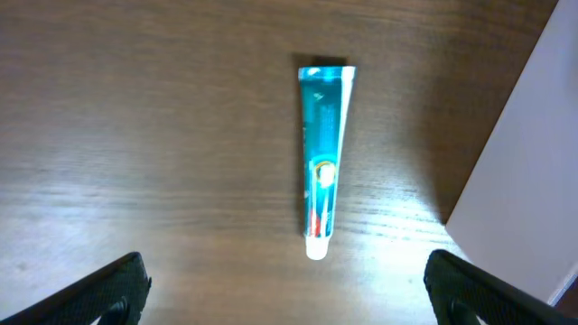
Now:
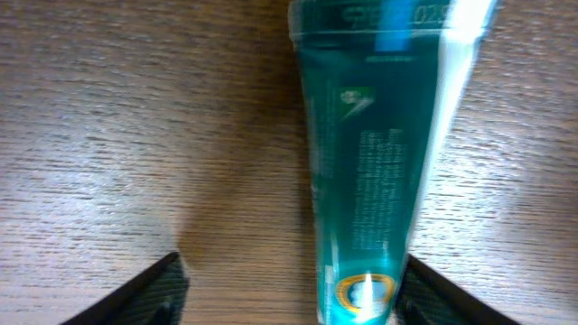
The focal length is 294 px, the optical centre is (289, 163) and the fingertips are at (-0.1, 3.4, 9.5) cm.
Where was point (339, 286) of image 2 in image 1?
[314, 169]
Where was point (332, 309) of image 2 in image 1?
[311, 181]
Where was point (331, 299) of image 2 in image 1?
[310, 175]
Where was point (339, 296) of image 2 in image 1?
[314, 174]
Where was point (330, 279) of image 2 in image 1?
[309, 164]
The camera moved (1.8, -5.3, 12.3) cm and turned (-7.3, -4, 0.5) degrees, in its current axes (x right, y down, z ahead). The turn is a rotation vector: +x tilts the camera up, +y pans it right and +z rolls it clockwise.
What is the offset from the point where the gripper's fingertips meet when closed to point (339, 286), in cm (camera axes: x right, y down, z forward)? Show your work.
Same point in image 1: (314, 169)
Lens distortion: small
With the camera's turn undone = (314, 169) rotated by (7.3, 4, -0.5) degrees = (335, 131)
Shift in y = 131 - 286 = -155 px
Pixels from centre = 131 - 163 = -32 px
Depth = (focal length × move down - pixels from centre × move ahead) / shift = (294 × (-5.3) - (-32) × 12.3) / (-155) = (-1558.2 - (-393.6)) / (-155) = -1164.6 / (-155) = 7.5 cm
Right of the camera = (x - centre x) × depth / focal length = (339 - 289) × 7.5 / 294 = 1.3 cm
Down from the camera = (y - centre y) × depth / focal length = (286 - 163) × 7.5 / 294 = 3.1 cm
From the fingertips = (right, down, depth) - fingertips = (1.3, 3.1, 7.5) - (-0.1, 3.4, 9.5) = (1.4, -0.3, -2.0) cm
Would the fingertips close on that exact spot? maybe
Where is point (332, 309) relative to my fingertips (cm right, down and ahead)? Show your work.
Same point in image 1: (311, 181)
Lens distortion: small
With the camera's turn undone = (311, 181) rotated by (7.3, 4, -0.5) degrees = (332, 143)
Shift in y = 143 - 309 = -166 px
Pixels from centre = 143 - 163 = -20 px
Depth = (focal length × move down - pixels from centre × move ahead) / shift = (294 × (-5.3) - (-20) × 12.3) / (-166) = (-1558.2 - (-246)) / (-166) = -1312.2 / (-166) = 7.9 cm
Right of the camera = (x - centre x) × depth / focal length = (332 - 289) × 7.9 / 294 = 1.2 cm
Down from the camera = (y - centre y) × depth / focal length = (309 - 163) × 7.9 / 294 = 3.9 cm
From the fingertips = (right, down, depth) - fingertips = (1.2, 3.9, 7.9) - (-0.1, 3.4, 9.5) = (1.3, 0.5, -1.6) cm
Would the fingertips close on that exact spot? yes
